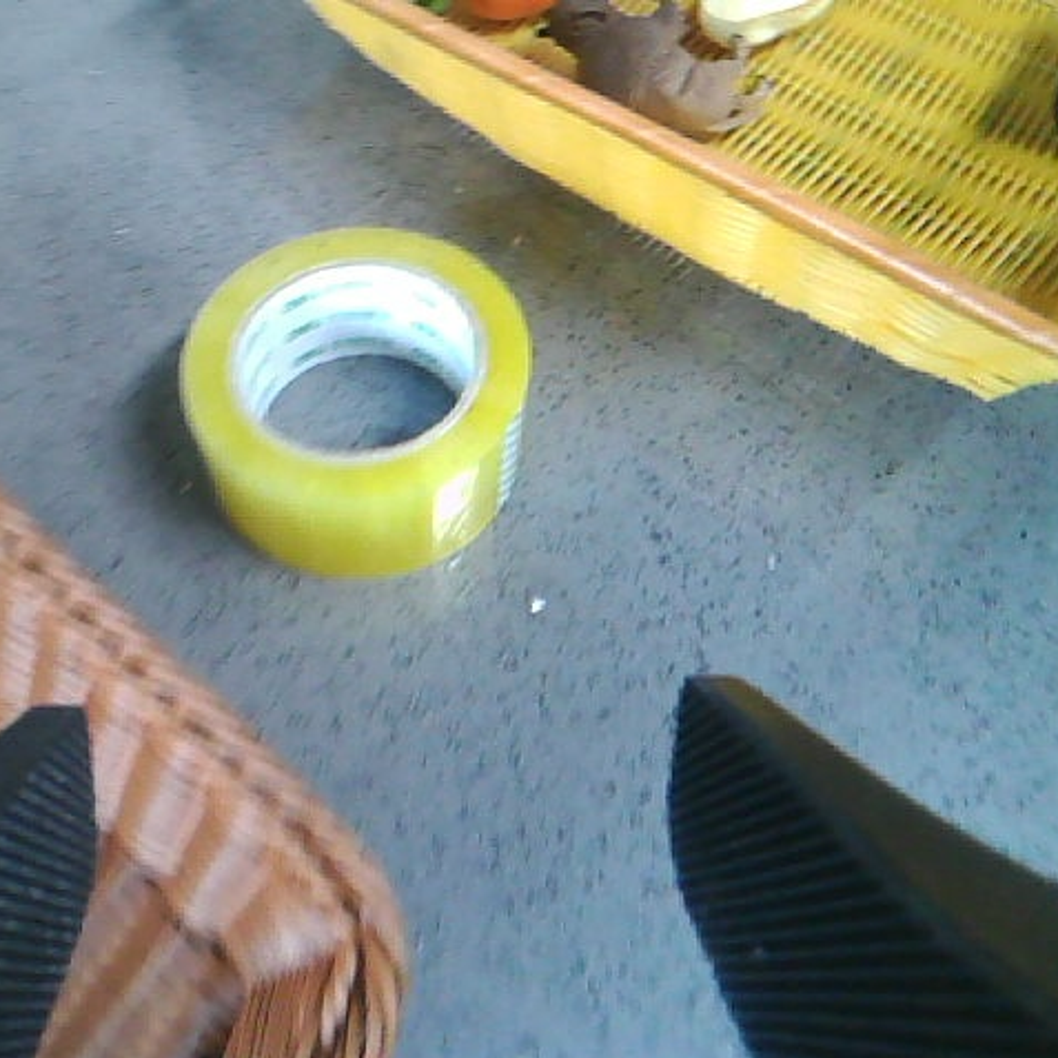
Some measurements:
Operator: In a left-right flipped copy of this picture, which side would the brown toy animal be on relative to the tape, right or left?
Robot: Left
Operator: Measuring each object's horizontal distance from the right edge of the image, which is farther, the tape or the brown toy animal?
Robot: The tape
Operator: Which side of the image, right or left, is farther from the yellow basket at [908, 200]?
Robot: Left
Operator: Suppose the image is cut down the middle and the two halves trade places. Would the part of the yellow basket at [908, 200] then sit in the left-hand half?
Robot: Yes
